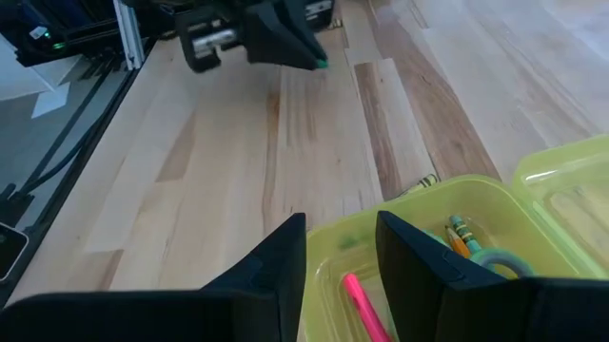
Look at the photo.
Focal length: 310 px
Q: I need the pink marker seen at (366, 307) at the green scissors handle seen at (491, 258). Do I move it left or right in the picture?
A: Right
Q: Should the gripper go down or up in the frame to narrow its gap to the green scissors handle seen at (491, 258)?
A: Down
Q: Along the gripper's pointing axis, does a displacement of 5 in leave the fingertips short of the plane level with the green scissors handle seen at (491, 258)? Reply YES or NO.
A: NO
